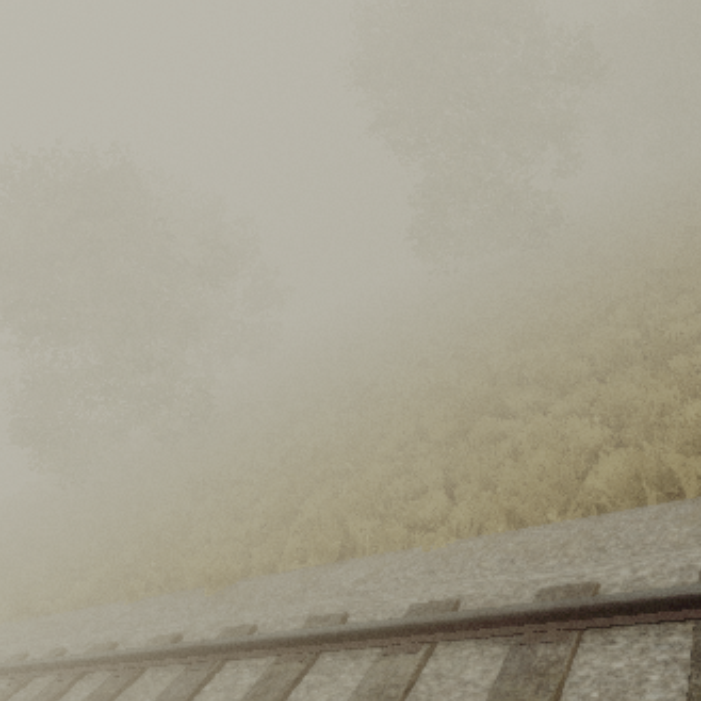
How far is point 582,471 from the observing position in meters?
8.92

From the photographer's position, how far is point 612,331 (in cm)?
1374

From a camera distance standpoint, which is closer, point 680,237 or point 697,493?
point 697,493

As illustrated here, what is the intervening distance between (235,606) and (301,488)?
171 inches

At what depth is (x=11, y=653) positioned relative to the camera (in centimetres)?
1197

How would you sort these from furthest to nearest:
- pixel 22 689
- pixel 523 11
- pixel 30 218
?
pixel 523 11, pixel 30 218, pixel 22 689

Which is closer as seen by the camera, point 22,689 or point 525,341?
point 22,689

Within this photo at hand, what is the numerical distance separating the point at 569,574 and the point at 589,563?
0.97 feet

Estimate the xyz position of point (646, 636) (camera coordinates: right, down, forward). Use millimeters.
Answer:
(2092, 1986, 4728)

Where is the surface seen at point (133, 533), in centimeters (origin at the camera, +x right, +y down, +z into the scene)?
(-509, 432, 1772)

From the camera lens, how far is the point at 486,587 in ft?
21.1

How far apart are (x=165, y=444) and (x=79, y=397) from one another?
13.0 ft

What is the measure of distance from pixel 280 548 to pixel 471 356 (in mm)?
7768

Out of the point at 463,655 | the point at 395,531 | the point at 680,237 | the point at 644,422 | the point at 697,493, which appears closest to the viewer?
the point at 463,655

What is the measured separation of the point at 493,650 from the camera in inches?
216

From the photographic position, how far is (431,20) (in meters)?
29.9

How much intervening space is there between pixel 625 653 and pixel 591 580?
985mm

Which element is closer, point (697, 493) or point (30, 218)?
point (697, 493)

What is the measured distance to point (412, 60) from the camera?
99.2 feet

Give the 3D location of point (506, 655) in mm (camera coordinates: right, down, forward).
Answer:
(1231, 2331, 5366)

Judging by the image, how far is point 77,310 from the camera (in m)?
24.0

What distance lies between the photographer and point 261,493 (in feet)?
50.7

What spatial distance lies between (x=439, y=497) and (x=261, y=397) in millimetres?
20566
